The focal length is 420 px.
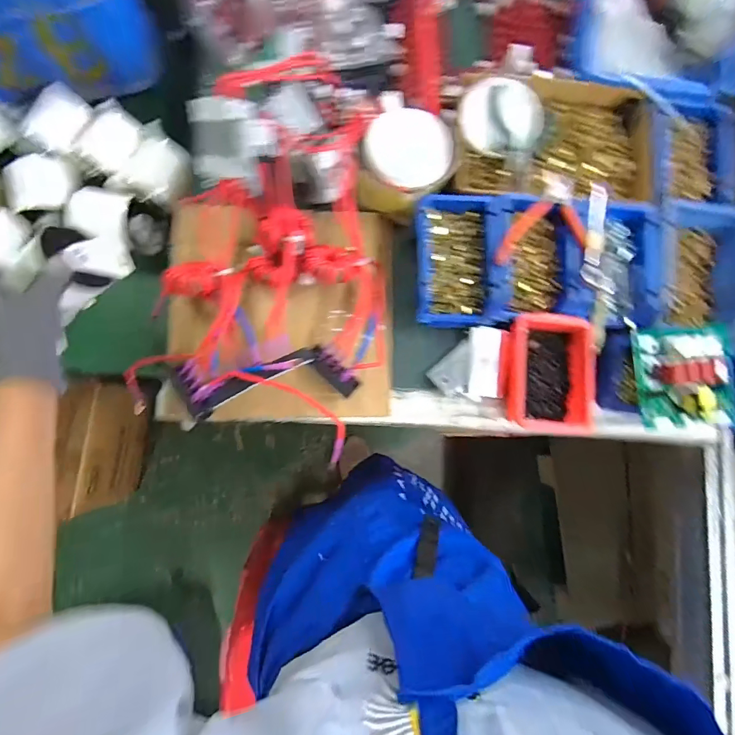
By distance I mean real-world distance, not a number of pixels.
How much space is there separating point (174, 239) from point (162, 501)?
961mm

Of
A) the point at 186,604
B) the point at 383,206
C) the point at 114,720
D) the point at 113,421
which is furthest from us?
the point at 186,604

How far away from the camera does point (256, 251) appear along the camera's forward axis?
54.2cm

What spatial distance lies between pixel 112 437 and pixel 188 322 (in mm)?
697

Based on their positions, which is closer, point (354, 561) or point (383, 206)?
point (354, 561)

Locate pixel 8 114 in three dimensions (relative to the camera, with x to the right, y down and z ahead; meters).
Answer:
(-0.507, -0.357, 0.589)

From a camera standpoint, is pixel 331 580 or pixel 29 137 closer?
pixel 331 580

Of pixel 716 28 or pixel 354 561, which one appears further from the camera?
pixel 716 28

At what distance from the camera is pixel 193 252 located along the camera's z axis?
0.544 metres

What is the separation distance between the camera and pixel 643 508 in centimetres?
94.7

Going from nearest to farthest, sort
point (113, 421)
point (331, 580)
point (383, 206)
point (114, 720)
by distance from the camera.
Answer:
point (114, 720)
point (331, 580)
point (383, 206)
point (113, 421)

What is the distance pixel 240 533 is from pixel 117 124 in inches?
42.45

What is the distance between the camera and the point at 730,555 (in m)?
0.608

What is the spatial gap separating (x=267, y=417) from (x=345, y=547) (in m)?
0.191

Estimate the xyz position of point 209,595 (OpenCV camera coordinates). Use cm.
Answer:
(-46.8, 67.6, 123.3)

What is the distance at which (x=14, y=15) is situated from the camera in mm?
541

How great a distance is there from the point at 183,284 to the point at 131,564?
42.99 inches

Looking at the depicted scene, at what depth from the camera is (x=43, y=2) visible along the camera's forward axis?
21.06 inches

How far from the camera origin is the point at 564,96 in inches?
23.50

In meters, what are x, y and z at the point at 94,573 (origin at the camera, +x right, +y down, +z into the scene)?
(-0.779, 0.588, 1.188)

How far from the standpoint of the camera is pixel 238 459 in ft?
4.211

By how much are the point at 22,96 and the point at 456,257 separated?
2.154 ft

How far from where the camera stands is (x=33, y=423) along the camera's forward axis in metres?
0.344
